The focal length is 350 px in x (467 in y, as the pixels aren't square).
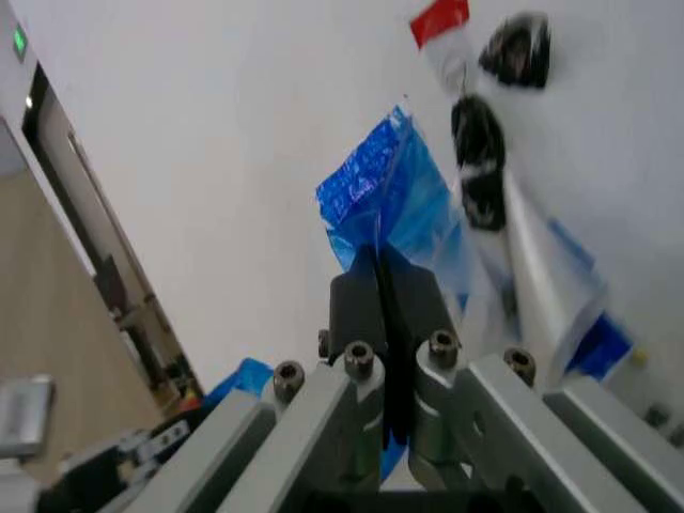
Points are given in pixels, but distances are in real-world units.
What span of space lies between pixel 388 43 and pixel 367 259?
322 millimetres

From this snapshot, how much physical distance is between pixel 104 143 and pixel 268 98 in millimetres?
482

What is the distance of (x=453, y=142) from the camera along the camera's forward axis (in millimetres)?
390

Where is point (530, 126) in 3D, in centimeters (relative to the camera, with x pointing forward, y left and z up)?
(35.1, -19.6, 9.9)

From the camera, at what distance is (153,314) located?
2.895 metres

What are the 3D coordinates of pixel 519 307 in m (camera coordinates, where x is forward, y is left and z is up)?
(0.347, -0.183, -0.038)

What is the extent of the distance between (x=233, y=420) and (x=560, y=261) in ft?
1.068

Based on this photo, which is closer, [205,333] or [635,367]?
[635,367]

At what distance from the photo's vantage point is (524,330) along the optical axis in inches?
13.40

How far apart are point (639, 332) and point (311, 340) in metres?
0.439

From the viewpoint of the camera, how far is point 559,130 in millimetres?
340

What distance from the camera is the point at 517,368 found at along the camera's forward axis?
0.275ft

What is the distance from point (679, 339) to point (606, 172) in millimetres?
148

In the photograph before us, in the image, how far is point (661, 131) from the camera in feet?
0.996

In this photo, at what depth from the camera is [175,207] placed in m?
0.689

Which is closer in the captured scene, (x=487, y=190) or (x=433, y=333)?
(x=433, y=333)

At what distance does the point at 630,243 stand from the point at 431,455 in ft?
1.190

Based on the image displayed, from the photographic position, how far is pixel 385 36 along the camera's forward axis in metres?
0.393

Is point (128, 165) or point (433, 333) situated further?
point (128, 165)

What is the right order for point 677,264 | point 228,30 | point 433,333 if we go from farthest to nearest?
point 228,30 → point 677,264 → point 433,333

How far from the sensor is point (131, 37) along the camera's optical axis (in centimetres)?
60.0

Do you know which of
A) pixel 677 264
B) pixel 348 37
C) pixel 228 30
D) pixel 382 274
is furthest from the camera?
pixel 228 30

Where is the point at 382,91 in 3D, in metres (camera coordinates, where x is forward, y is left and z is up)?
(0.414, -0.052, 0.148)
